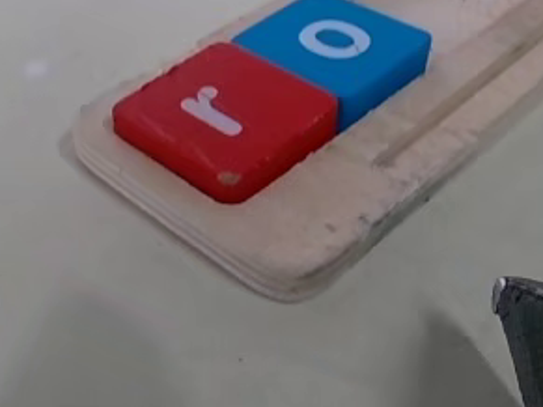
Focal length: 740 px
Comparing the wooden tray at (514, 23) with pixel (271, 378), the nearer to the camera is pixel (271, 378).
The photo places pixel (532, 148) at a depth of 14.8 centimetres.
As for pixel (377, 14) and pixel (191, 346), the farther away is pixel (377, 14).
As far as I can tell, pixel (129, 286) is 12.2 centimetres from the camera.
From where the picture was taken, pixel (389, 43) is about 16.1 centimetres away.
